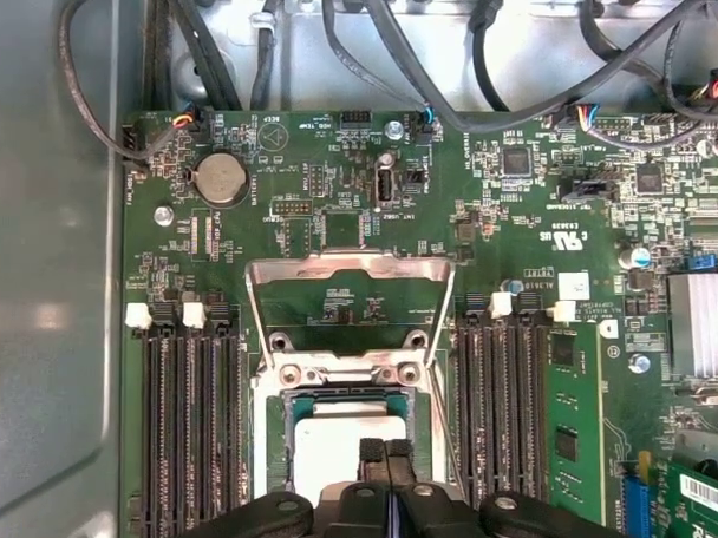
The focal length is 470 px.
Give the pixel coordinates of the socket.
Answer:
[502, 427]

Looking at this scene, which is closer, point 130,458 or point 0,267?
point 0,267

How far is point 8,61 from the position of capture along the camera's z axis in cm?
12.8

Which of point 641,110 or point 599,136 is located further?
point 641,110

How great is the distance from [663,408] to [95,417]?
0.736 ft

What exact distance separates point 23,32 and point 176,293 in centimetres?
9.7

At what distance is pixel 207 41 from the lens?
0.205 m

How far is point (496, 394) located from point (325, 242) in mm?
92

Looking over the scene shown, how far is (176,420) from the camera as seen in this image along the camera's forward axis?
7.11 inches

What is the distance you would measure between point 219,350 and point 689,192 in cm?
20.9

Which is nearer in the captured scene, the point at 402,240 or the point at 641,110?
the point at 402,240

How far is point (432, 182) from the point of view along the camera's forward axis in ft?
0.645

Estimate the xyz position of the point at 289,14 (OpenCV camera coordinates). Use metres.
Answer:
(-0.032, -0.116, 0.215)

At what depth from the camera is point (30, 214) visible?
136 mm

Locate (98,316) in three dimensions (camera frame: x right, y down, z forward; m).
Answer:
(-0.097, 0.018, 0.173)

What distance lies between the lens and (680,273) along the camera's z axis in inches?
7.75

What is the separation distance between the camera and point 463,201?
196 mm

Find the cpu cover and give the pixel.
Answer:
(348, 269)

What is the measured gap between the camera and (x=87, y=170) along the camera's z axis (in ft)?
0.552
